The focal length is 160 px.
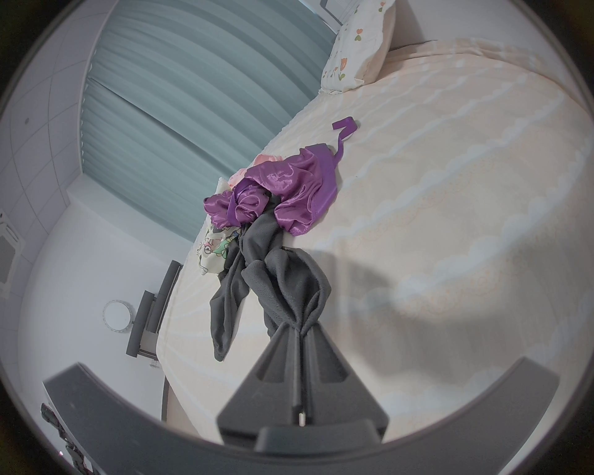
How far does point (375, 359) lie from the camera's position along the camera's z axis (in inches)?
3.46

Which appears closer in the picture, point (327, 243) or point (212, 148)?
point (327, 243)

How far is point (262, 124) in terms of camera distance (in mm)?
1210

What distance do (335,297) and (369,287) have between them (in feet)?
0.106

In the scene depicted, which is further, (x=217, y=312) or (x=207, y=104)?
(x=207, y=104)

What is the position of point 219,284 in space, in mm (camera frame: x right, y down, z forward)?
(-191, 116, 369)

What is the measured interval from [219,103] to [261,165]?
1425 mm

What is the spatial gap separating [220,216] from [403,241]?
0.270 meters

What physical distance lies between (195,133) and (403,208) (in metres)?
1.832

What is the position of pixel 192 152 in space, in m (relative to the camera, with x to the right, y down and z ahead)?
(-1.098, -0.899, 1.381)

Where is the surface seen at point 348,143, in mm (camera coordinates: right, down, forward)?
(91, -164, 249)

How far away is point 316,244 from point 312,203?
2.30 inches

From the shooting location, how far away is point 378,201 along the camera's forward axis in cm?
15.2

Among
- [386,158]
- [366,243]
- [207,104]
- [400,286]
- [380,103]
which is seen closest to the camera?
[400,286]

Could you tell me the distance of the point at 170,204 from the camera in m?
1.944

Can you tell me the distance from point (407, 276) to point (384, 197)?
8.5cm

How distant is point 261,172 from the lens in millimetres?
243

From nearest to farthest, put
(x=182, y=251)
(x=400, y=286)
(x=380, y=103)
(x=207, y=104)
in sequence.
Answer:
(x=400, y=286), (x=380, y=103), (x=207, y=104), (x=182, y=251)

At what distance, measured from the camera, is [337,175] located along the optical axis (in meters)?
0.227

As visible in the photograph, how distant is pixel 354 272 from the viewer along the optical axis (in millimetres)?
136

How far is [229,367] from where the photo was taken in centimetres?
18.9

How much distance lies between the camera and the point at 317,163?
237 mm

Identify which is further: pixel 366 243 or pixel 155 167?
pixel 155 167
